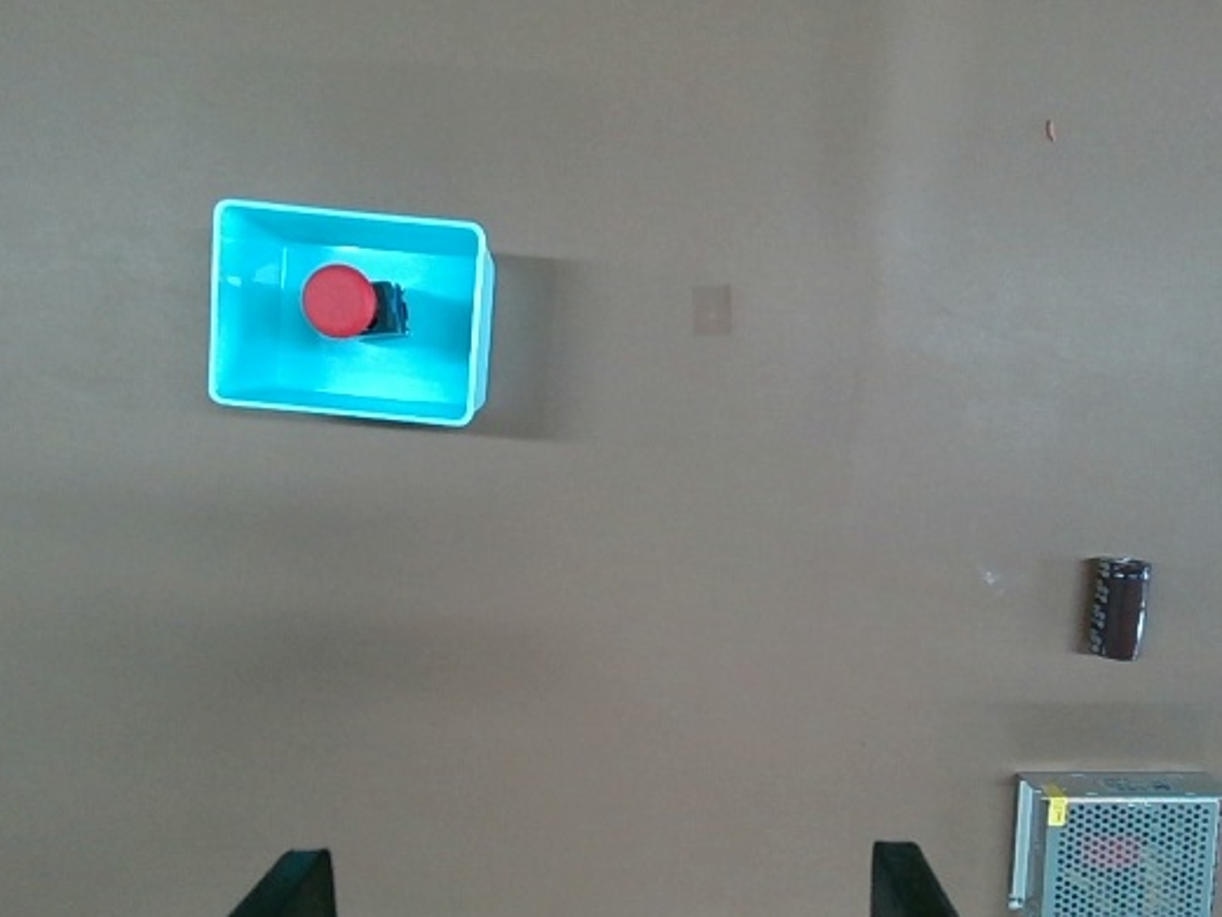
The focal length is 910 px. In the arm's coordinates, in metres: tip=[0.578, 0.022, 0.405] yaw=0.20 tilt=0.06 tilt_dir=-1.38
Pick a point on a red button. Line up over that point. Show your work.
Red button: pixel (338, 291)
Where the gripper would land: (651, 527)
Error right in the image ≈ -0.159 m
Error up in the image ≈ 0.139 m
Image right, in the arm's axes = (cos(yaw), sin(yaw)) = (cos(0.20), sin(0.20)) = (0.980, 0.199)
Image up, in the arm's axes = (-sin(yaw), cos(yaw)) = (-0.199, 0.980)
Move = error right · image right + error up · image up = -0.159 · (0.980, 0.199) + 0.139 · (-0.199, 0.980) = (-0.183, 0.105) m
New position = tip + move = (0.578, 0.022) + (-0.183, 0.105) = (0.395, 0.127) m
Length of the move = √((-0.183)² + 0.105²) = 0.211 m
Already lined up (within 0.02 m)? 0.211 ≥ 0.02, so no
